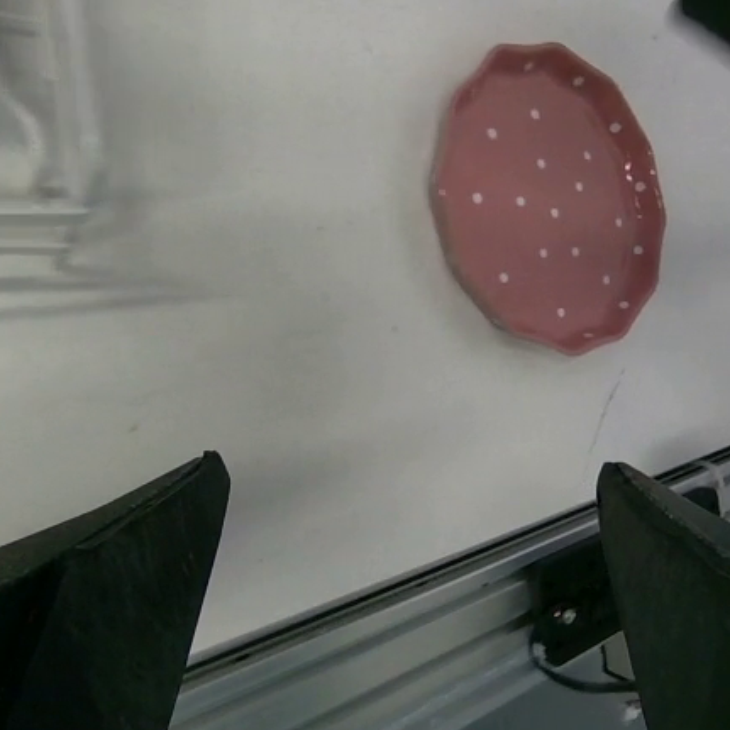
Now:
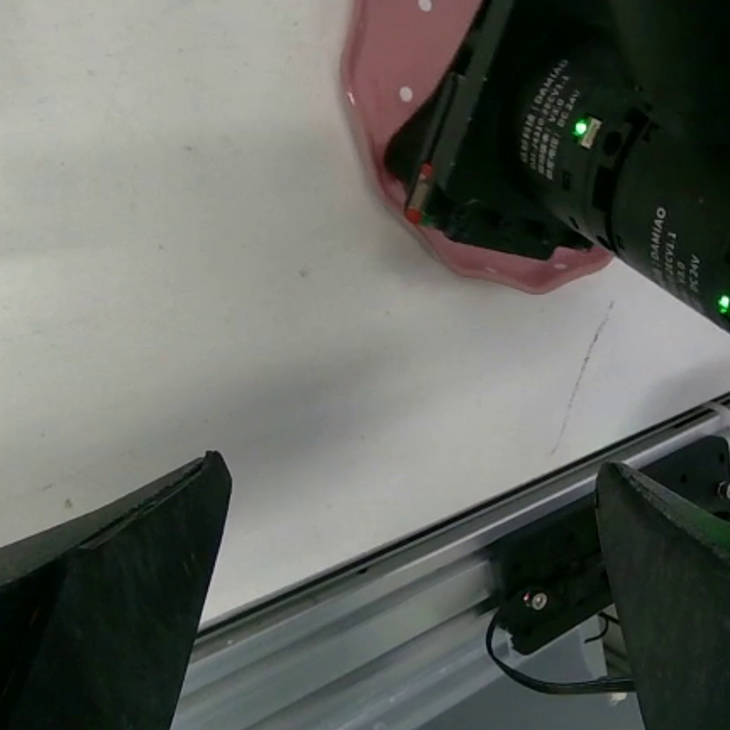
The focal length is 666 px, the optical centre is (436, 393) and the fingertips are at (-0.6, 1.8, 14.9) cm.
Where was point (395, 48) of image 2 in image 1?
[468, 162]
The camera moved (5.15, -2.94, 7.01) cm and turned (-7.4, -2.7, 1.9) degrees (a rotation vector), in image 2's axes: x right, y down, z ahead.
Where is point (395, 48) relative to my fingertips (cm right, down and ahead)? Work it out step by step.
In image 1: (468, 162)
Lens distortion: small
Corrected for the turn = (468, 162) rotated by (7.4, 2.7, -1.9) degrees = (493, 58)
Parallax in x = 493 − 395 = 98 px
Pixels from centre = 493 − 436 = 57 px
Depth = (focal length × move right − pixels from centre × move ahead) ÷ parallax = (666 × 5.15 − 57 × 7.01) ÷ 98 = (3429.9 − 399.57) ÷ 98 = 3030.33 ÷ 98 = 30.9 cm
Right of the camera ≈ -1.9 cm
Down from the camera ≈ -16.2 cm
From the fingertips = (right, down, depth) − fingertips = (-1.9, -16.2, 30.9) − (-0.6, 1.8, 14.9) = (-1.3, -18.0, 16.0) cm
Between the fingers? no
